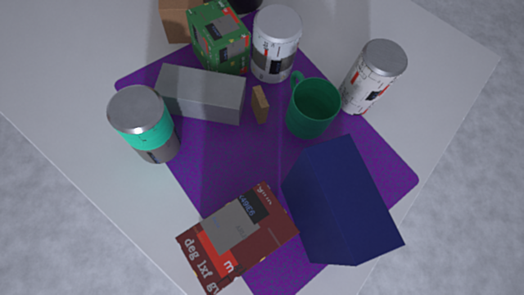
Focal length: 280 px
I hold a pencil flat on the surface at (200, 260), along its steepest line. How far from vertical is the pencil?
90 degrees

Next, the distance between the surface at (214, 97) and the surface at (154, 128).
11.5 centimetres

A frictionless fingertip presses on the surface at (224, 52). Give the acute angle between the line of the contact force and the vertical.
90 degrees

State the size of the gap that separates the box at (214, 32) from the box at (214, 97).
0.9 centimetres

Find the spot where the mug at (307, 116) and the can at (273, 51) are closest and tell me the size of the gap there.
1.4 centimetres

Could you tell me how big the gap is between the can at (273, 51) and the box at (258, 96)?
4.2 centimetres

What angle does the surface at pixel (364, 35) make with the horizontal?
0 degrees

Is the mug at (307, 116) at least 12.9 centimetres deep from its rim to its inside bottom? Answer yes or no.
No

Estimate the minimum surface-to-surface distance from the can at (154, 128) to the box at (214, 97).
2.3 centimetres

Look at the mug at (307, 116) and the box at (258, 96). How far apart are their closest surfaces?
3.3 centimetres

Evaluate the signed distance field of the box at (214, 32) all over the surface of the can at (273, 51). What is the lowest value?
0.5 centimetres

